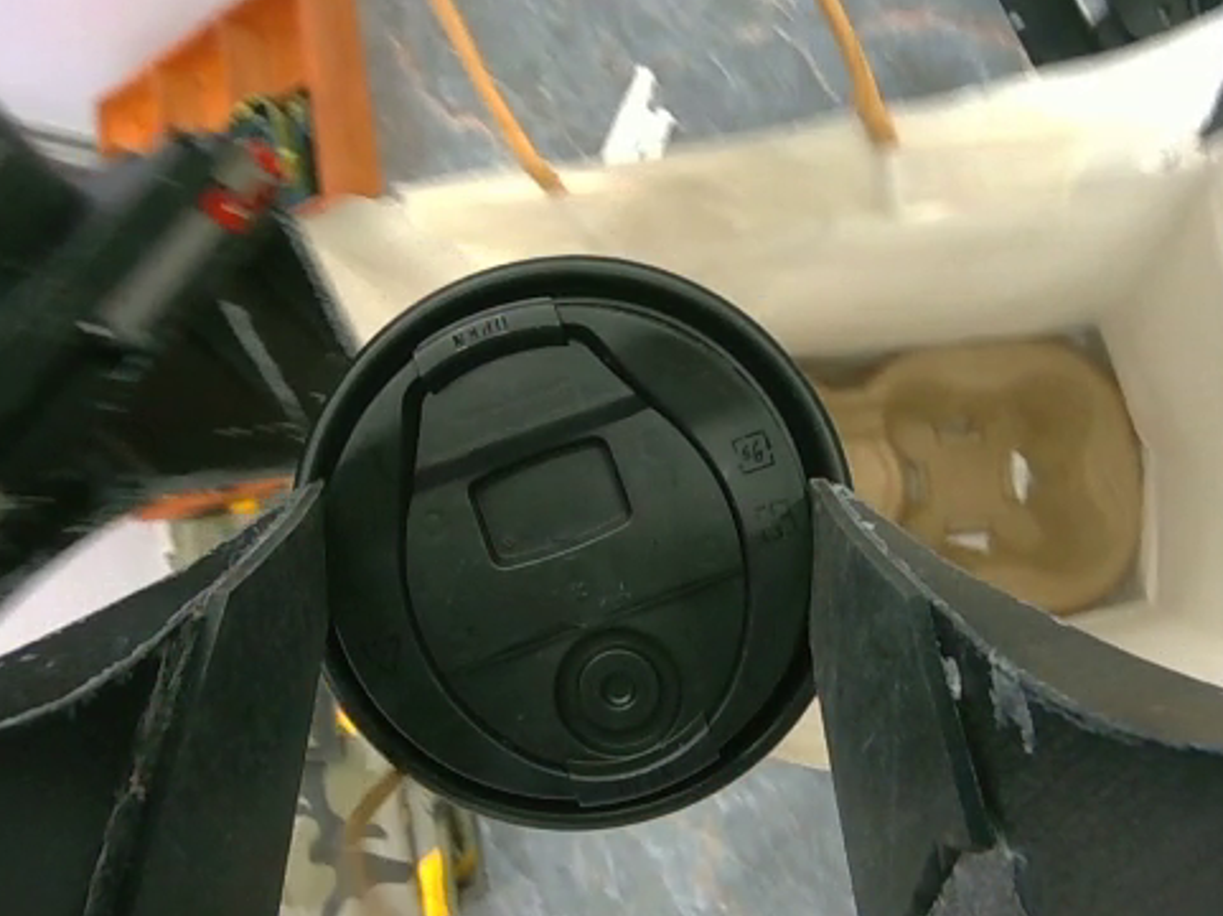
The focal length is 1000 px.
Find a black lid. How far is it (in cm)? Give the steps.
Position in the image: (565, 459)
Edges: (518, 817), (608, 259)
Apparent span = sqrt((608 - 518)^2 + (817 - 259)^2) = 565 px
Physical span: about 8.1 cm
Depth = focal length * physical span / apparent span = 1000 * 8.1 / 565 = 14.3 cm
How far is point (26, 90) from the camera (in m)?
0.803
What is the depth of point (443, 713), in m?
0.139
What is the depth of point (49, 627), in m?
0.719
